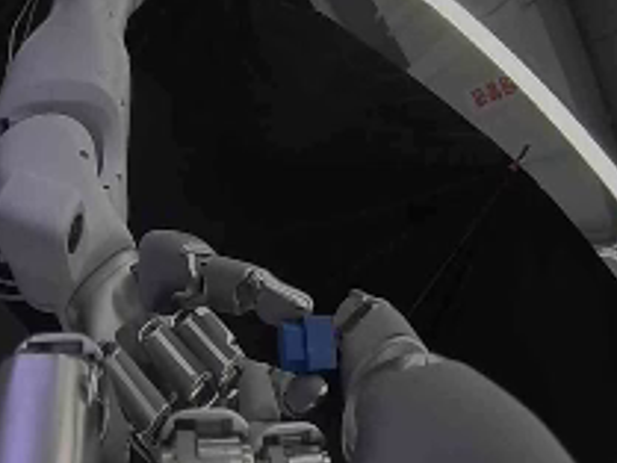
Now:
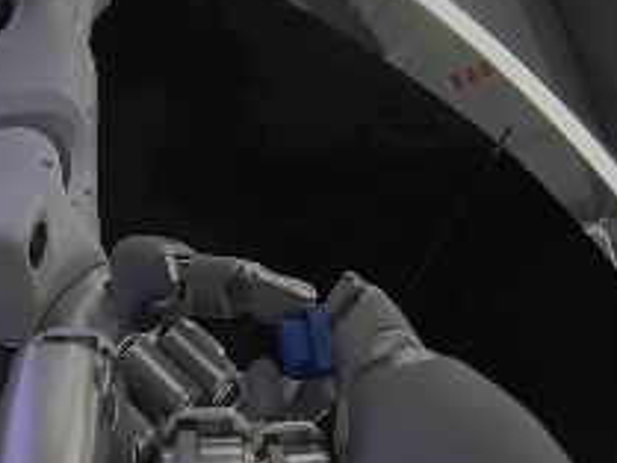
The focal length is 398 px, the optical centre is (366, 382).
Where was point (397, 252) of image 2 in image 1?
[410, 262]
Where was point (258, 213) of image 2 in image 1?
[276, 215]
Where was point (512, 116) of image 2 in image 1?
[530, 135]
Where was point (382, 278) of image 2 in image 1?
[392, 290]
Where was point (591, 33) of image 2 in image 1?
[614, 57]
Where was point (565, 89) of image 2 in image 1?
[585, 112]
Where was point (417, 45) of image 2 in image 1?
[441, 59]
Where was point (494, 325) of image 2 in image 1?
[503, 341]
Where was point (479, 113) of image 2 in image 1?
[500, 130]
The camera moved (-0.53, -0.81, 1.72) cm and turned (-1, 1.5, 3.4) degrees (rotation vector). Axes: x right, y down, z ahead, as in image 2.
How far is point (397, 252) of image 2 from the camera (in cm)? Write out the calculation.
Same point in image 1: (410, 262)
Lens distortion: too large to triangulate
Depth by eye ≈ 102.3 cm
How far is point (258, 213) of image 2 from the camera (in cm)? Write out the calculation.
Same point in image 1: (276, 215)
Lens distortion: too large to triangulate
Depth by eye ≈ 92.9 cm
